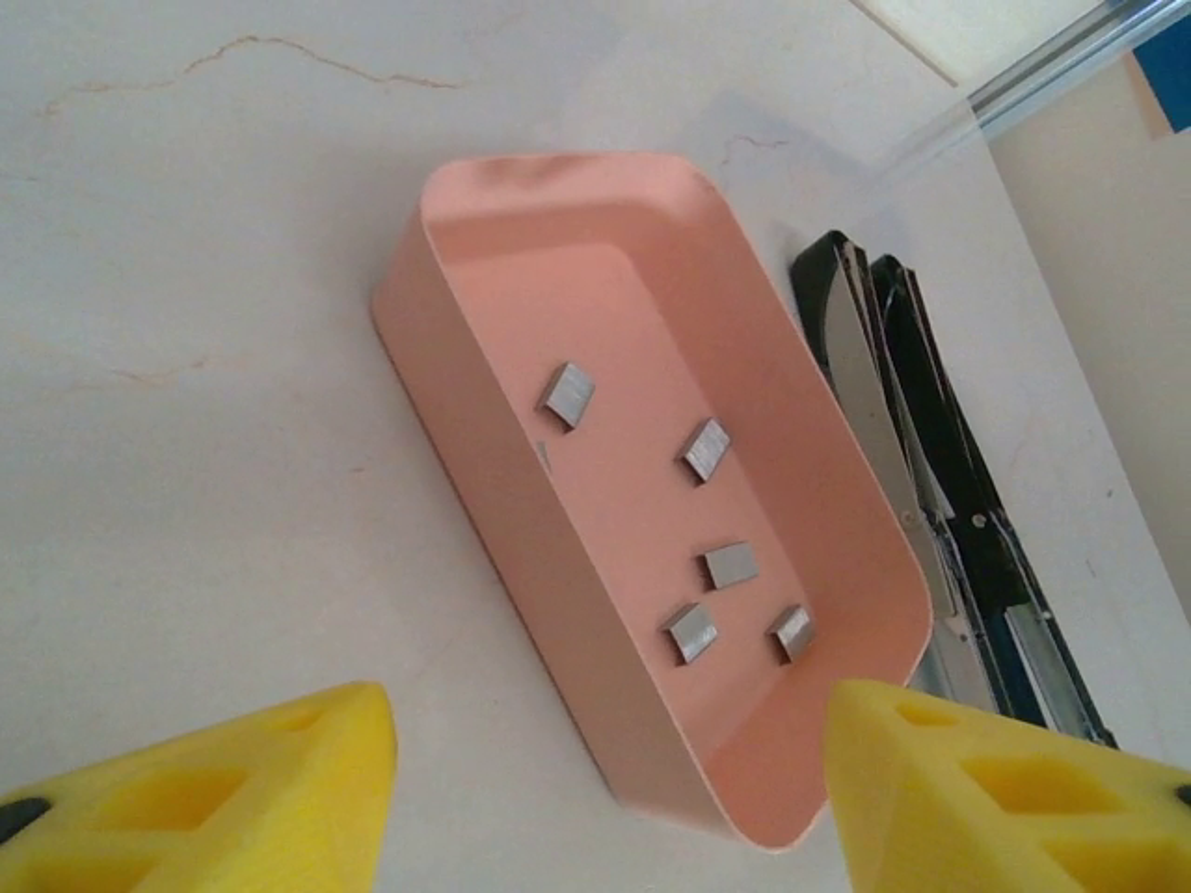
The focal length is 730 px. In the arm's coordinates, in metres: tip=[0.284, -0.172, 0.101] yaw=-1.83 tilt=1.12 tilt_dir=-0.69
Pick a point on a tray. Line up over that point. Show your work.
Tray: at (468, 391)
Going straight down, the gripper lands at: (343, 769)
Gap right in the image ≈ 0.003 m
Gap up in the image ≈ 0.078 m
Image right, in the arm's axes = (cos(yaw), sin(yaw)) = (cos(-1.83), sin(-1.83)) = (-0.256, -0.967)
Image up, in the arm's axes = (-sin(yaw), cos(yaw)) = (0.967, -0.256)
Move = gap right · image right + gap up · image up = 0.003 · (-0.256, -0.967) + 0.078 · (0.967, -0.256) = (0.075, -0.023) m
Target = tip + move = (0.284, -0.172) + (0.075, -0.023) = (0.359, -0.195) m
Length of the move = √(0.075² + (-0.023)²) = 0.078 m
Lined up to begin with (within 0.02 m)? 0.078 ≥ 0.02, so no
